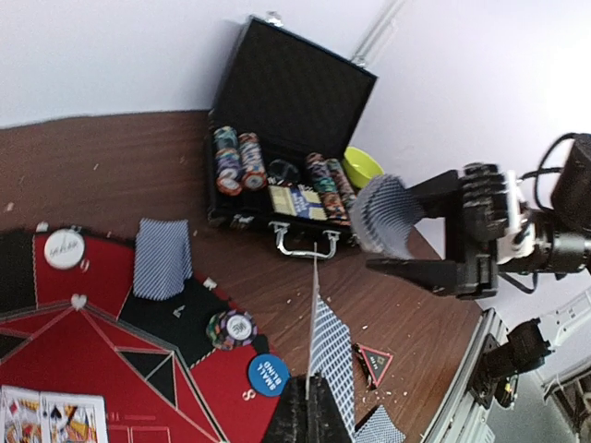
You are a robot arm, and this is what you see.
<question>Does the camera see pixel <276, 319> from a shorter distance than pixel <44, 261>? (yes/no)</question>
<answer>no</answer>
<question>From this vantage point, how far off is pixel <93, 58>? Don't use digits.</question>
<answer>three hundred fifty-eight millimetres</answer>
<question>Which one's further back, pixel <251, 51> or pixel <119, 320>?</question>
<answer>pixel <251, 51></answer>
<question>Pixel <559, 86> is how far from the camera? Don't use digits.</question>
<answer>four hundred sixty-eight millimetres</answer>
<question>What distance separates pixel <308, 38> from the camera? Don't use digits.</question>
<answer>six hundred seventeen millimetres</answer>
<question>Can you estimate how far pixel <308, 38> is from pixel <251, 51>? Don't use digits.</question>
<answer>two hundred twenty-two millimetres</answer>
